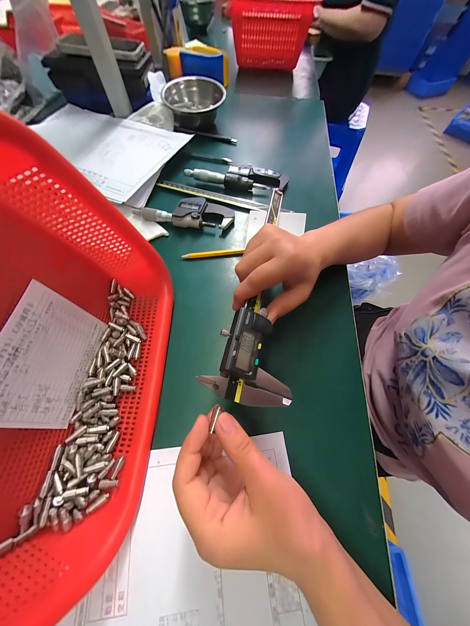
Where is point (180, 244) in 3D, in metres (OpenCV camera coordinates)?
(-0.087, -0.110, 0.327)

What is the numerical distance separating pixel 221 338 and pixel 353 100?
123.0 cm

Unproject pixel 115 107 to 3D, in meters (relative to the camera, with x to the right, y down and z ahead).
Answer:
(-0.238, -0.410, 0.405)

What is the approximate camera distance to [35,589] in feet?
0.43

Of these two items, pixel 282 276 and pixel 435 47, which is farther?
pixel 435 47

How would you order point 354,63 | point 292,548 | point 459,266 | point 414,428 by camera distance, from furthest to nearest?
point 354,63 → point 414,428 → point 459,266 → point 292,548

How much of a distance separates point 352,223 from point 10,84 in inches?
25.63

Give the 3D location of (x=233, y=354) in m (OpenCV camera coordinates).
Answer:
(-0.001, 0.033, 0.161)

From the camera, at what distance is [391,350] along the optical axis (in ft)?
0.97

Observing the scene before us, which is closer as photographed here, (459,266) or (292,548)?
(292,548)

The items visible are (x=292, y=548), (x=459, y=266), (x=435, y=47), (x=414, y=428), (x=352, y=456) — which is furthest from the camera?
(x=435, y=47)

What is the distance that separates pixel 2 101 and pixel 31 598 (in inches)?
26.50

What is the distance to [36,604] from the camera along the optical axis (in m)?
0.12

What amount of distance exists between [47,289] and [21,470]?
0.550 ft

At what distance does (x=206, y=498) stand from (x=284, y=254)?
0.624ft

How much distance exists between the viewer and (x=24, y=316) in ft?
0.54

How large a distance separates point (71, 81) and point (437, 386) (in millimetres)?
751

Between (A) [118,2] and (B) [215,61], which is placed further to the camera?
(A) [118,2]

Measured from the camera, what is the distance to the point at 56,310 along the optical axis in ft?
0.62

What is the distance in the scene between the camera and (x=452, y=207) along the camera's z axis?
201 mm

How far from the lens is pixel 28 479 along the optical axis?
18.5 cm

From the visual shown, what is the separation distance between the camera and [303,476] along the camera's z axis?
0.22 metres

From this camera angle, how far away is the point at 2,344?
5.87 inches
